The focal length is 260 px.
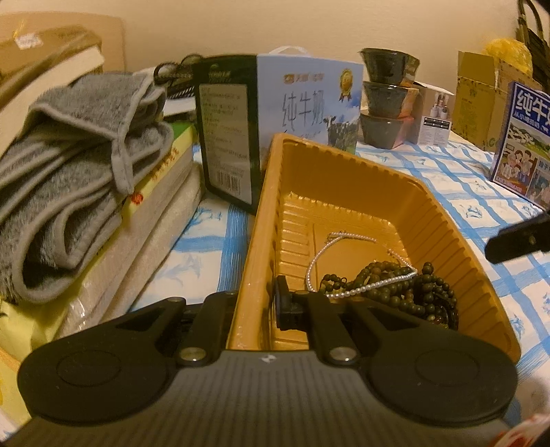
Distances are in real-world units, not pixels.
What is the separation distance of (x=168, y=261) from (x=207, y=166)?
0.16m

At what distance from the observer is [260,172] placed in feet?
0.97

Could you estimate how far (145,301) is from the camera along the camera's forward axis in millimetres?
219

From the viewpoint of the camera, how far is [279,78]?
0.25 metres

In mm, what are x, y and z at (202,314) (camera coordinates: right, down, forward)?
(-22, 33, 83)

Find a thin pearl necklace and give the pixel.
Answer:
(310, 271)

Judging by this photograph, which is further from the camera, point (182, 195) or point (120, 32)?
point (120, 32)

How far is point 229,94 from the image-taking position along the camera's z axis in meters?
0.27

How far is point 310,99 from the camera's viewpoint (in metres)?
0.31

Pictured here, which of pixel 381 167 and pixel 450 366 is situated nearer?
pixel 450 366

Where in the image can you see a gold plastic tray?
(344, 151)

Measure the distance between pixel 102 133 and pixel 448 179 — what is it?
59.9cm

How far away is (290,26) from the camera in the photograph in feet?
3.06

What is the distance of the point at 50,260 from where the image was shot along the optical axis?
4.21 inches

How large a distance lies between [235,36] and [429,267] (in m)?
1.20

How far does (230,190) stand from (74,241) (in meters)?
0.24

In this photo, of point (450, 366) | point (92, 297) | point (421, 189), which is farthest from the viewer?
point (421, 189)

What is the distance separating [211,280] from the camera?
252mm

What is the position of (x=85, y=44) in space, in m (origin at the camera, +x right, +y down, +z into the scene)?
(-0.484, -0.462, 0.430)
